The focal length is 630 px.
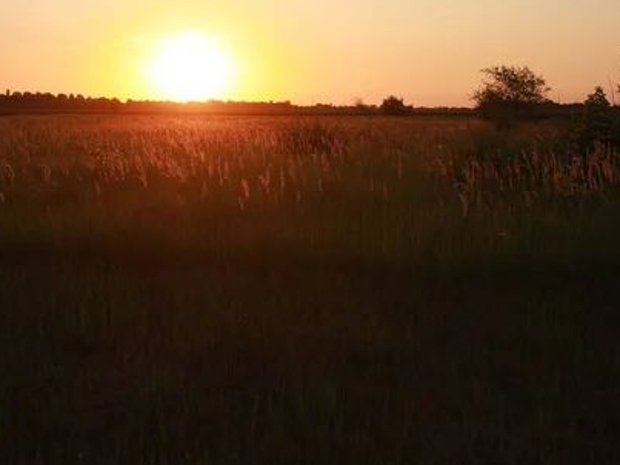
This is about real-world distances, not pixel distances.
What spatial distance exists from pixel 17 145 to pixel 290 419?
623 inches

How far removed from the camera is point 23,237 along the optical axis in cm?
688

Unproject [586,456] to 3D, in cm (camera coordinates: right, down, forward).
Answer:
(137, 111, 321)

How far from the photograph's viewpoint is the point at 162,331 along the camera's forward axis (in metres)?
4.69

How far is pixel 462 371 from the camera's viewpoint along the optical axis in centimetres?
414

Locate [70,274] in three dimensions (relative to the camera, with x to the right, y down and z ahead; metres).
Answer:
(-2.25, 0.40, 5.89)

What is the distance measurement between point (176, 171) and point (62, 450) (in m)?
7.05

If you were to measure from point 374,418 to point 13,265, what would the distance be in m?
4.26

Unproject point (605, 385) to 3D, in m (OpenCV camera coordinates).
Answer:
(1.84, 0.95, 4.03)

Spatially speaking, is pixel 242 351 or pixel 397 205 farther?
pixel 397 205

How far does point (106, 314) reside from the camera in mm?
4960

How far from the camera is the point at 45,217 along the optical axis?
24.9 ft

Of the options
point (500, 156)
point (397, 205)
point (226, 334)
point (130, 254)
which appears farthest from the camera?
point (500, 156)

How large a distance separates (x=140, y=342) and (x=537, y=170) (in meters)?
6.53

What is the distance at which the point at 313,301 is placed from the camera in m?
5.31

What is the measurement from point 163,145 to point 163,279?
352 inches

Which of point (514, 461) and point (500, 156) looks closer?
point (514, 461)

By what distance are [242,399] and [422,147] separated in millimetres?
10643

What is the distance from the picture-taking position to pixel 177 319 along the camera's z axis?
4825 millimetres

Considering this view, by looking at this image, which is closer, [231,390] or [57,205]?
[231,390]

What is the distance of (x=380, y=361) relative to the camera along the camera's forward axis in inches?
166

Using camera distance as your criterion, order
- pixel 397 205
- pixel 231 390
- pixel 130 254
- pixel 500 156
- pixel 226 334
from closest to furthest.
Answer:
pixel 231 390
pixel 226 334
pixel 130 254
pixel 397 205
pixel 500 156

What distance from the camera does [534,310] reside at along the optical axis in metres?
5.11
